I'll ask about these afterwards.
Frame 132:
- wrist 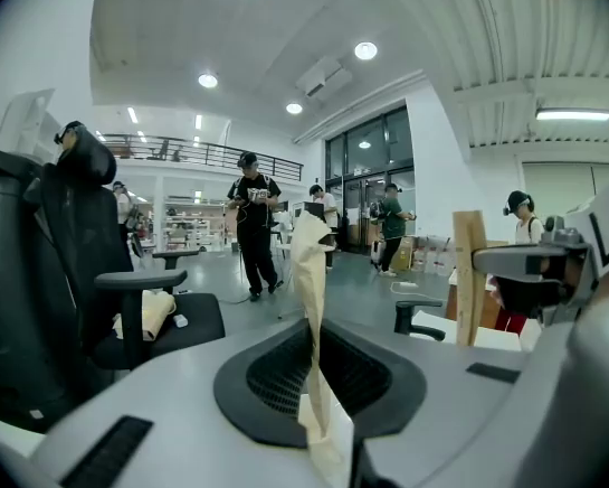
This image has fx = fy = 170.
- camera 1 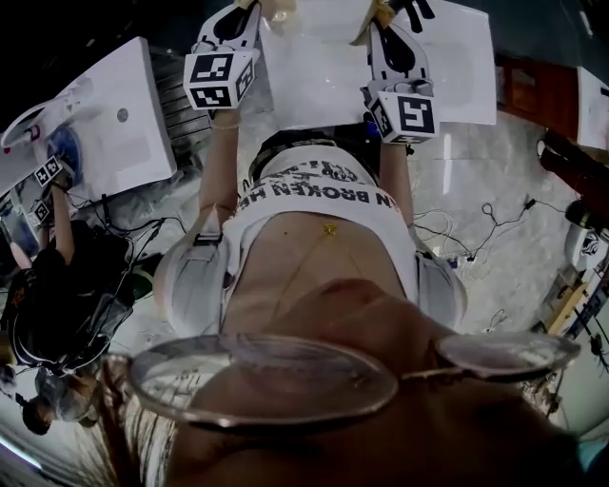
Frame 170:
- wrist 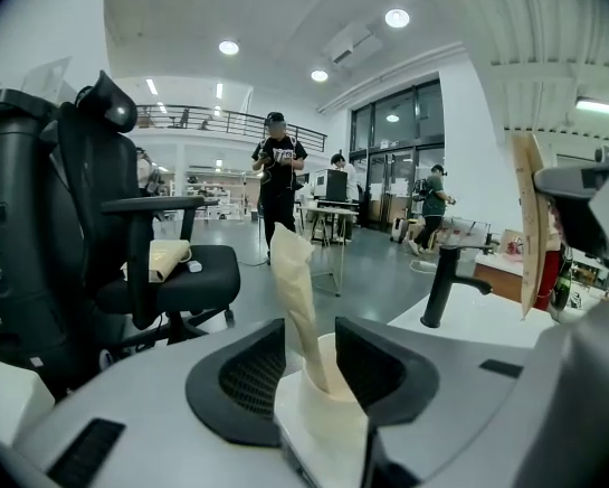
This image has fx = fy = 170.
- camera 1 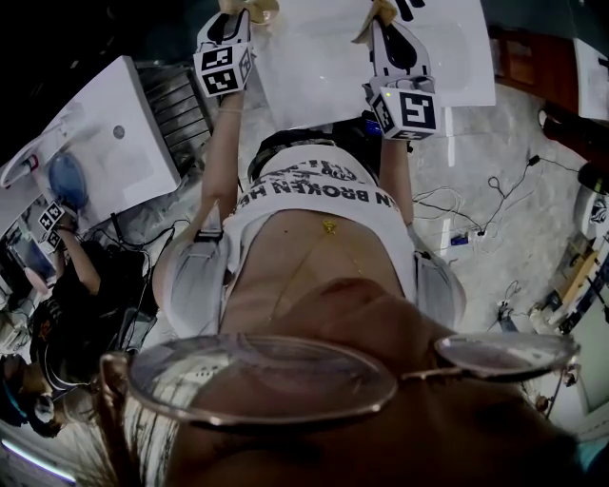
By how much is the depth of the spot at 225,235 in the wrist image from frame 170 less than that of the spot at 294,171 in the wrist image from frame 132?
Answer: 3.37 meters
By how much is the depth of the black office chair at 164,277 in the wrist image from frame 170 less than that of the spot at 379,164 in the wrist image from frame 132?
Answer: 3.97 meters
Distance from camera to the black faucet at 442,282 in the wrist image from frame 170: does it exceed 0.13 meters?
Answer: yes
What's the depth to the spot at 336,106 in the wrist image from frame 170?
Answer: 5.05 meters
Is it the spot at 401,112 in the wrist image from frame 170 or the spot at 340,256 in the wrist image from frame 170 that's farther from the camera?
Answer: the spot at 401,112 in the wrist image from frame 170
